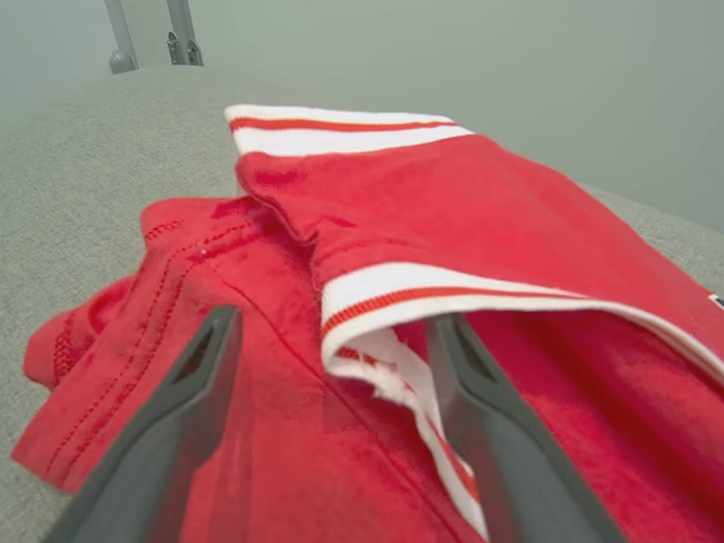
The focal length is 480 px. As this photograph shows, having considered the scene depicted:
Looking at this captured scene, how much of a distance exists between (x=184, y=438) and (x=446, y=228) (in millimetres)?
87

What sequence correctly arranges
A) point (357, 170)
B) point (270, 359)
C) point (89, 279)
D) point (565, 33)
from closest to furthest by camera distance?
1. point (270, 359)
2. point (357, 170)
3. point (89, 279)
4. point (565, 33)

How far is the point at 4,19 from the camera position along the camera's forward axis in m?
0.665

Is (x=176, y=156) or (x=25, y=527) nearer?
(x=25, y=527)

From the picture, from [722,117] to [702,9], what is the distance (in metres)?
0.099

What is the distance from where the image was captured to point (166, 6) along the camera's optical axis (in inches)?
35.47

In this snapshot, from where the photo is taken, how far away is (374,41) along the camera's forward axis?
2.152 feet

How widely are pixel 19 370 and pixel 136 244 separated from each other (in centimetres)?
7.9

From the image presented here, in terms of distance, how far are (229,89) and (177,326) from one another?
32.9 cm

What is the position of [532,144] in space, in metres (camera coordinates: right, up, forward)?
(0.201, 0.150, 0.595)

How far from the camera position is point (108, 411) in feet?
0.426

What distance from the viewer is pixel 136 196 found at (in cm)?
26.0

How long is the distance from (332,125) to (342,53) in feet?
1.961

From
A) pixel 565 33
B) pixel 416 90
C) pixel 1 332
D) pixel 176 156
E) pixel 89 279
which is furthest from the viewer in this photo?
pixel 416 90

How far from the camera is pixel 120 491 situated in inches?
2.46

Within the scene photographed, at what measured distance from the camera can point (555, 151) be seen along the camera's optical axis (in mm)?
583

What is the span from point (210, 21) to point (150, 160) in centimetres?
68.0

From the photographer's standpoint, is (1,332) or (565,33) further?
(565,33)

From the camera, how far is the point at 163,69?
1.497 feet

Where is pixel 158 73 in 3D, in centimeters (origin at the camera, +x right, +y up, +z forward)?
(-19.5, 19.0, 44.8)

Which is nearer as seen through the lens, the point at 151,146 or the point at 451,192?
the point at 451,192

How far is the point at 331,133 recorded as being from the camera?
0.515 ft

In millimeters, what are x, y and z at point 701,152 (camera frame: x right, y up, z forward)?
(331, 116, 498)
